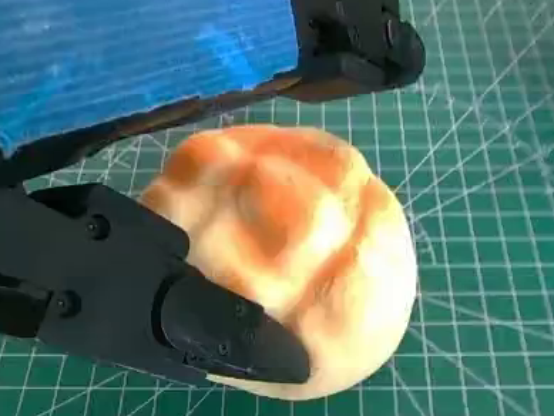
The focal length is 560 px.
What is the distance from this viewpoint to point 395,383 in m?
0.15

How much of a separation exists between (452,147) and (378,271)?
0.09 m

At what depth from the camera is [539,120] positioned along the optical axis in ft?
0.65

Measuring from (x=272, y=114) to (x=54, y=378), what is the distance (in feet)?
0.37

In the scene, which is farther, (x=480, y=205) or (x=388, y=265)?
(x=480, y=205)

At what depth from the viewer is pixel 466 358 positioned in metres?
0.15

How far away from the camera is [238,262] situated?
0.412 feet

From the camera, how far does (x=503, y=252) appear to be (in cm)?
16.9

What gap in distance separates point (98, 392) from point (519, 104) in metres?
0.17

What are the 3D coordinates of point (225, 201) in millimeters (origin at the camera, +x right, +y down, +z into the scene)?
(-12, -1, 134)

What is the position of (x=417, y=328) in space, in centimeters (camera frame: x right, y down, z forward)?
(4.1, 3.5, 15.8)

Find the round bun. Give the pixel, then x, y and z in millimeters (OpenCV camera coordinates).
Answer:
[292, 254], at (4, 10, 124)

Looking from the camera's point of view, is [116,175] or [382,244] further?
[116,175]

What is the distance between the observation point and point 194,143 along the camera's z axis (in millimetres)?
147

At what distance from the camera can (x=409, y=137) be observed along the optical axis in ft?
0.65

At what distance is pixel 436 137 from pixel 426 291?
0.06 meters

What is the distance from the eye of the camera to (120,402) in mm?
154

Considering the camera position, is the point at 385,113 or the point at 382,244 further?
the point at 385,113
